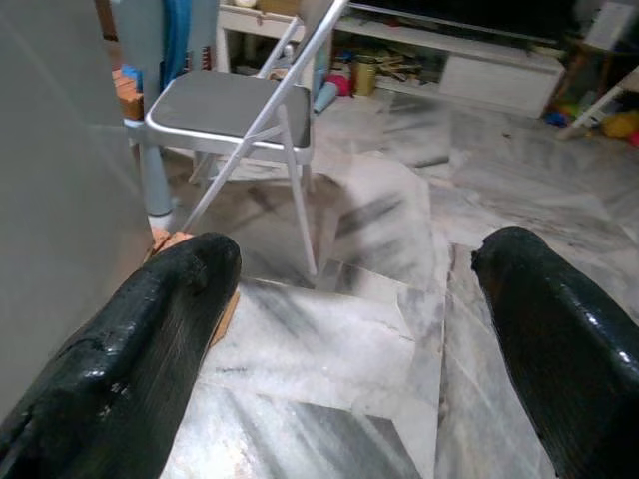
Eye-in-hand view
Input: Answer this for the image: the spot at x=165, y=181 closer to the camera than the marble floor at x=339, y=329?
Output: No
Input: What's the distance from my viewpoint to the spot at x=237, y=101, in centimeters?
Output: I'd estimate 97.6 cm.
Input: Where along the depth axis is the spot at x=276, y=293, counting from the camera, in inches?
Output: It's 41.4 in away.
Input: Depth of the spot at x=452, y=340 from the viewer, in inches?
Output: Maybe 39.5 in.
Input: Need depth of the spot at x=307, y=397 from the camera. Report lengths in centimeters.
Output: The depth is 85.9 cm.
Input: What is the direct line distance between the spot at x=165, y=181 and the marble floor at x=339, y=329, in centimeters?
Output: roughly 66.3 cm
